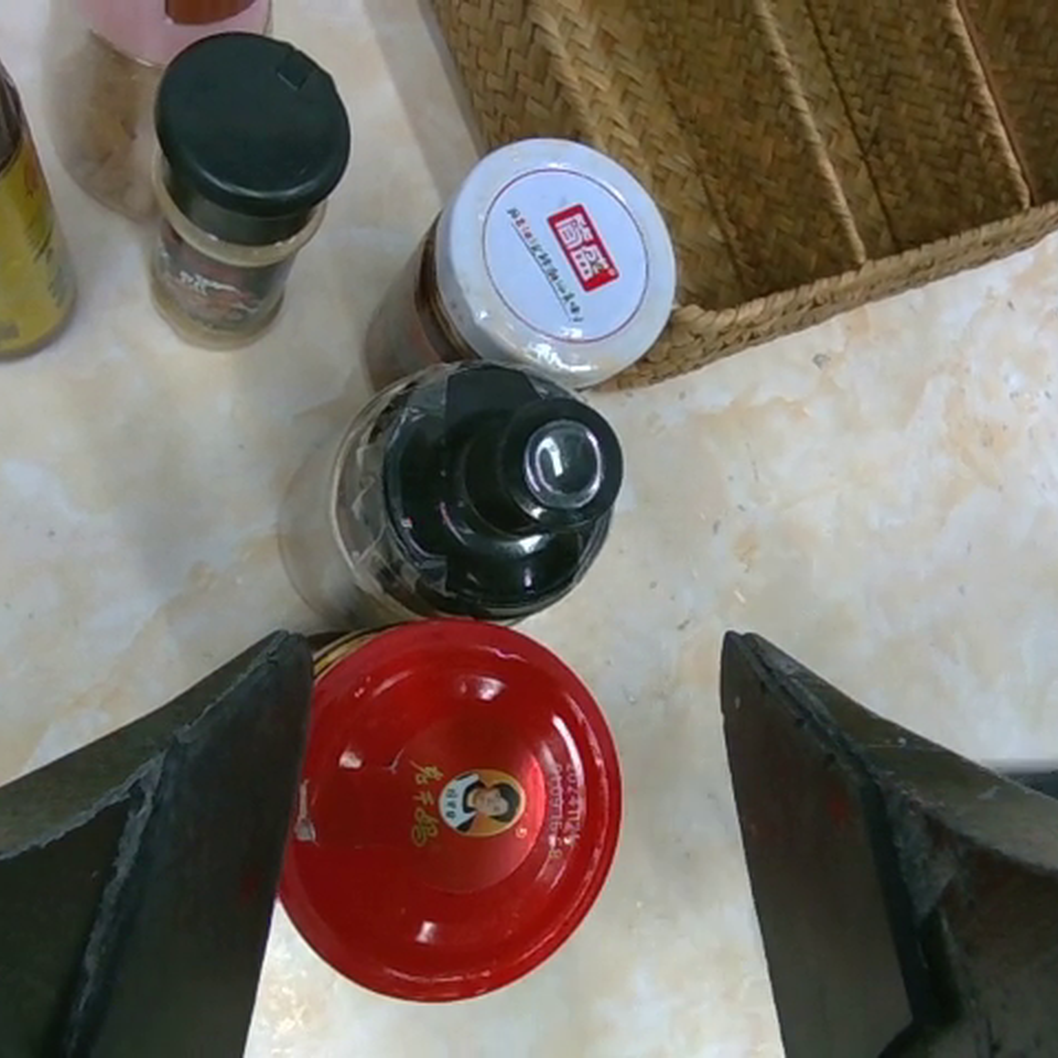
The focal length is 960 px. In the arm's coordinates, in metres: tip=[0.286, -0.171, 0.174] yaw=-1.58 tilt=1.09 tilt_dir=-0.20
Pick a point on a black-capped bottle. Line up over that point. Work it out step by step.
Black-capped bottle: pixel (446, 516)
Where the gripper would land: (468, 659)
Gap right in the image: about 0.003 m
Gap up in the image: about 0.030 m
Image right, in the arm's axes = (cos(yaw), sin(yaw)) = (cos(-1.58), sin(-1.58)) = (-0.009, -1.000)
Image up, in the arm's axes = (-sin(yaw), cos(yaw)) = (1.000, -0.009)
Move = gap right * image right + gap up * image up = 0.003 * (-0.009, -1.000) + 0.030 * (1.000, -0.009) = (0.030, -0.003) m
Goal = tip + move = (0.286, -0.171) + (0.030, -0.003) = (0.316, -0.174) m
Length of the move = sqrt(0.030^2 + (-0.003)^2) = 0.030 m
Lined up before moving (within 0.02 m)? 0.030 >= 0.02, so no
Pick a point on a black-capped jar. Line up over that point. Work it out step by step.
Black-capped jar: pixel (252, 111)
Where the gripper would land: (468, 659)
Gap right in the image: about -0.041 m
Gap up in the image: about 0.115 m
Image right, in the arm's axes = (cos(yaw), sin(yaw)) = (cos(-1.58), sin(-1.58)) = (-0.009, -1.000)
Image up, in the arm's axes = (-sin(yaw), cos(yaw)) = (1.000, -0.009)
Move = gap right * image right + gap up * image up = -0.041 * (-0.009, -1.000) + 0.115 * (1.000, -0.009) = (0.115, 0.040) m
Goal = tip + move = (0.286, -0.171) + (0.115, 0.040) = (0.401, -0.131) m
Length of the move = sqrt(0.115^2 + 0.040^2) = 0.122 m
Lined up before moving (within 0.02 m)? 0.122 >= 0.02, so no
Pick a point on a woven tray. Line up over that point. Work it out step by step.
Woven tray: pixel (862, 142)
Where the gripper would land: (468, 659)
Gap right in the image: about 0.208 m
Gap up in the image: about 0.222 m
Image right, in the arm's axes = (cos(yaw), sin(yaw)) = (cos(-1.58), sin(-1.58)) = (-0.009, -1.000)
Image up, in the arm's axes = (-sin(yaw), cos(yaw)) = (1.000, -0.009)
Move = gap right * image right + gap up * image up = 0.208 * (-0.009, -1.000) + 0.222 * (1.000, -0.009) = (0.220, -0.210) m
Goal = tip + move = (0.286, -0.171) + (0.220, -0.210) = (0.506, -0.381) m
Length of the move = sqrt(0.220^2 + (-0.210)^2) = 0.304 m
Lined up before moving (within 0.02 m)? 0.304 >= 0.02, so no
